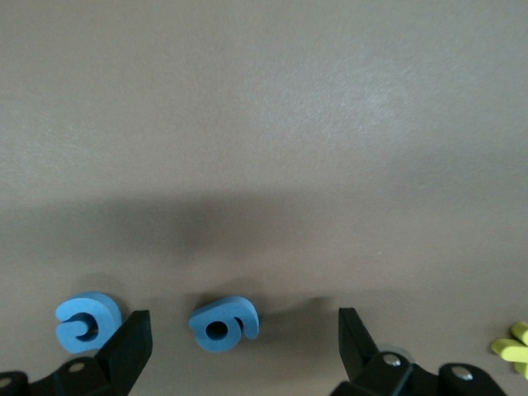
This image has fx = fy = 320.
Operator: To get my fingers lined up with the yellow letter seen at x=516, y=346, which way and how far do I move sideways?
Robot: 13.5 cm to the right
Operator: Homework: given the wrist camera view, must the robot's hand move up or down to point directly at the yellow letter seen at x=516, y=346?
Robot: Down
